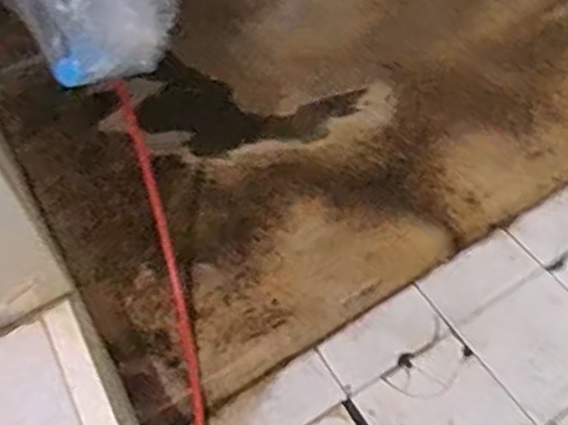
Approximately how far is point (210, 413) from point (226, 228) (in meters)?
0.463

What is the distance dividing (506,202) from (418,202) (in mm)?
241

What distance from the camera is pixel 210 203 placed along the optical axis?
1.918m

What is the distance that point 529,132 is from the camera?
2.011 m

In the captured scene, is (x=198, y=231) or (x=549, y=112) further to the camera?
(x=549, y=112)

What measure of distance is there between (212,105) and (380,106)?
1.763 ft

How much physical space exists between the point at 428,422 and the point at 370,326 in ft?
0.830

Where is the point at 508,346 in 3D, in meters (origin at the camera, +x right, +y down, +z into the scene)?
(0.518, 0.307, 1.621)

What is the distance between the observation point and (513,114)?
205.9cm

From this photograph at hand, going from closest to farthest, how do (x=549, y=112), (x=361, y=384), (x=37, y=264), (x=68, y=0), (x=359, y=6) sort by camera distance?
(x=68, y=0)
(x=37, y=264)
(x=361, y=384)
(x=549, y=112)
(x=359, y=6)

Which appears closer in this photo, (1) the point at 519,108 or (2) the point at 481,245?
(2) the point at 481,245

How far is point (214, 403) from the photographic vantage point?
1.643m

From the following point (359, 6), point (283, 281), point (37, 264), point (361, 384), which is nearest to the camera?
point (37, 264)

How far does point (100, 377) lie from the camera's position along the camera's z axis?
53.91 inches

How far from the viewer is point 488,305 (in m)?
1.680

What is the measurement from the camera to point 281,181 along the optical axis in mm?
2000

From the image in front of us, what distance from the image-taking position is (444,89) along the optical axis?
2.128 m

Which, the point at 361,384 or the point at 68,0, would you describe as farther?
the point at 361,384

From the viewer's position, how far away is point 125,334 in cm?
172.8

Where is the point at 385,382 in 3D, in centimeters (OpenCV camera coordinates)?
(23.2, 38.0, 161.8)

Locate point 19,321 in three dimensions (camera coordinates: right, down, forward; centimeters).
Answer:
(-52.6, 21.4, 149.7)

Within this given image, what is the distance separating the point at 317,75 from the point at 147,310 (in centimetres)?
91.5

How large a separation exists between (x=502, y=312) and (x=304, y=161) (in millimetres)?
705
